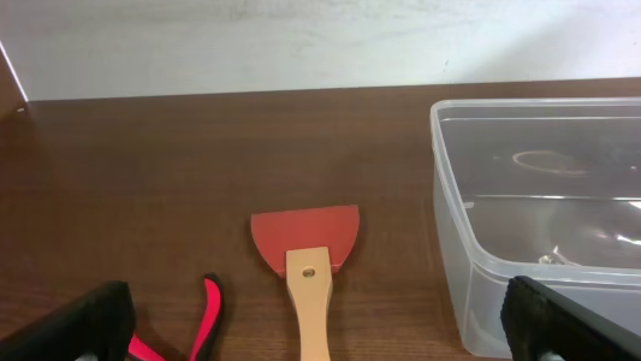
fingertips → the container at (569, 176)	333 mm
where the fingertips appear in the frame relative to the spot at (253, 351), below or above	above
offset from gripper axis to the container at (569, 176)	right by 221 mm, down by 91 mm
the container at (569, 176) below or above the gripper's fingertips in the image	above
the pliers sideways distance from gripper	left by 116 mm
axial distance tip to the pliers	101 mm
